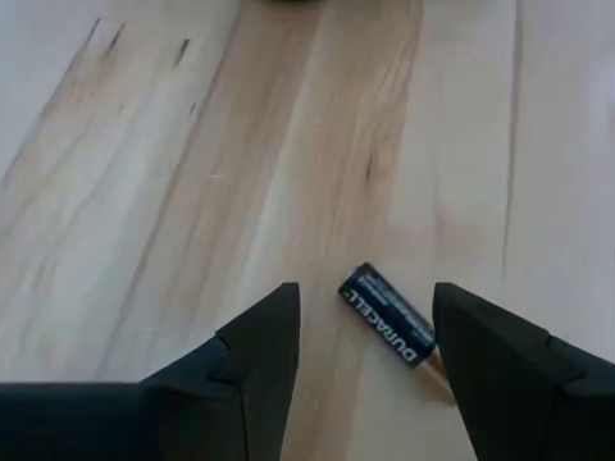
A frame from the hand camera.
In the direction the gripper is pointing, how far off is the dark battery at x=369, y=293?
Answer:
16 millimeters
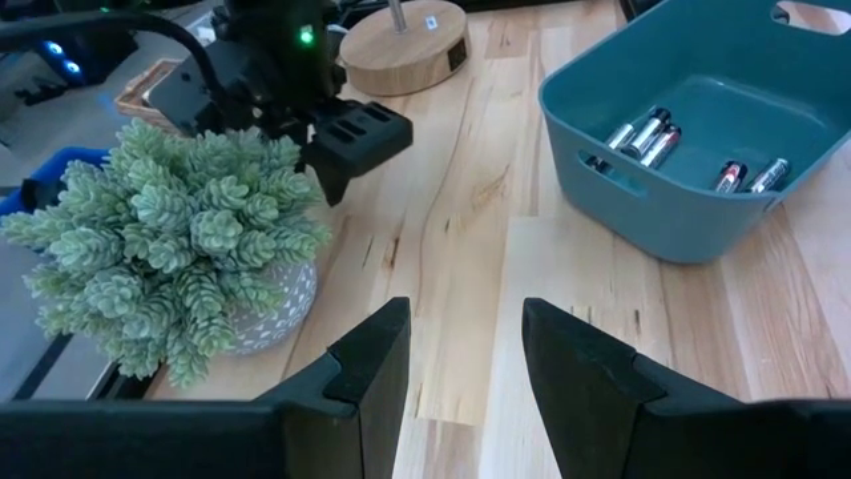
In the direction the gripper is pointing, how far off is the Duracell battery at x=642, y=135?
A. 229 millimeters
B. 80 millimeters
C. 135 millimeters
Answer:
A.
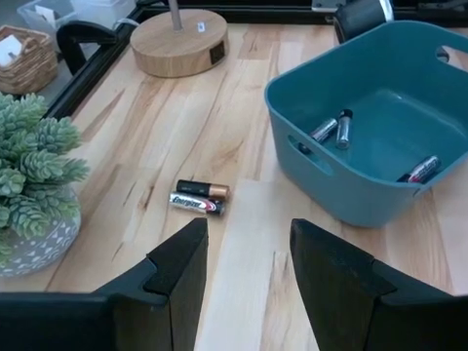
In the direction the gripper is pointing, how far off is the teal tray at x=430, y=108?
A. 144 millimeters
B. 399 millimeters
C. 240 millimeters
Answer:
C.
